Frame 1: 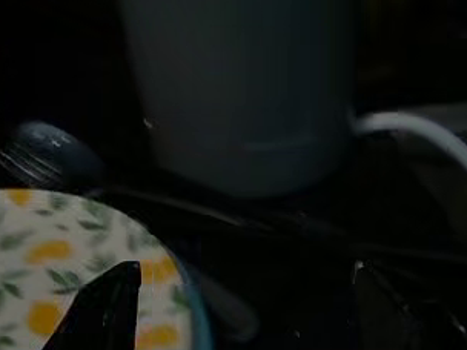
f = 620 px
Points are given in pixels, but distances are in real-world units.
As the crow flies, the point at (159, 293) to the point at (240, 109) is 100 millimetres.
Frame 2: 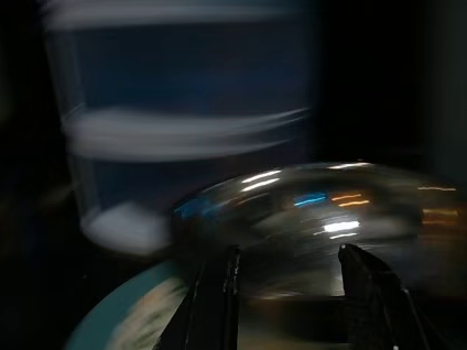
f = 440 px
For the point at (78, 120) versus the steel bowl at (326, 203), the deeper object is the point at (78, 120).
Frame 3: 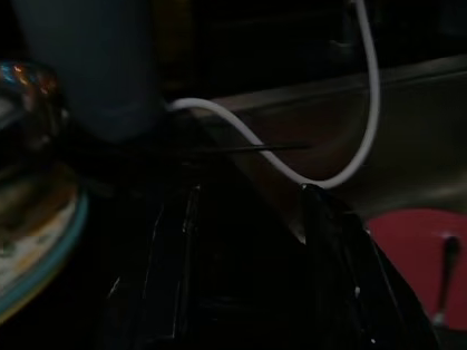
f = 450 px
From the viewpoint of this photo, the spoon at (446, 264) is 533 millimetres away.
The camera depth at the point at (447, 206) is 658 millimetres.
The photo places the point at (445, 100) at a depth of 628 millimetres.
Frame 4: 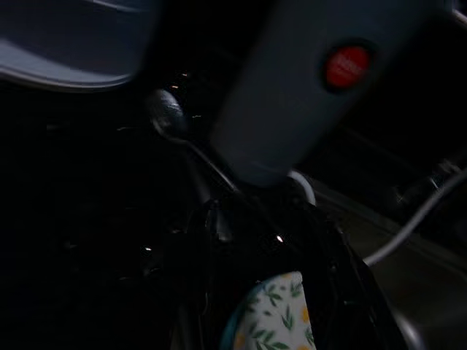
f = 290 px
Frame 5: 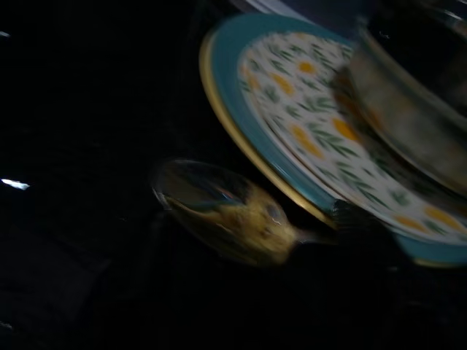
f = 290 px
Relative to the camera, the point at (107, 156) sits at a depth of 132 millimetres.
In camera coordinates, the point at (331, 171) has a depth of 135 millimetres.
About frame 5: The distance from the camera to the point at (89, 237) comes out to 107 millimetres.
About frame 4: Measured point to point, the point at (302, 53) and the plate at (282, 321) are 219 millimetres apart.
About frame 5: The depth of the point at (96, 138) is 137 millimetres.
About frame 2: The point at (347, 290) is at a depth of 103 millimetres.
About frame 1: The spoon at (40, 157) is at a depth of 323 millimetres.
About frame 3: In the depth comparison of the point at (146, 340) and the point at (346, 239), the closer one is the point at (146, 340).
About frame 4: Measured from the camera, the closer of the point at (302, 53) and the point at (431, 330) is the point at (302, 53).
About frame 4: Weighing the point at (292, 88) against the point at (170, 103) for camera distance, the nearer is the point at (292, 88).
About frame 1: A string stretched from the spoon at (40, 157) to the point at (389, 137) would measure 198 millimetres.
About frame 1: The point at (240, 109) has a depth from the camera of 280 millimetres.
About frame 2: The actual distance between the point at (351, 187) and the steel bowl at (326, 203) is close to 19 millimetres.
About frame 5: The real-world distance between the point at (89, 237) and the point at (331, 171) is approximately 106 millimetres.
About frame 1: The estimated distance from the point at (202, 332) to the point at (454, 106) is 272 millimetres.
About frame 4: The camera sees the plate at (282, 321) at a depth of 235 millimetres.
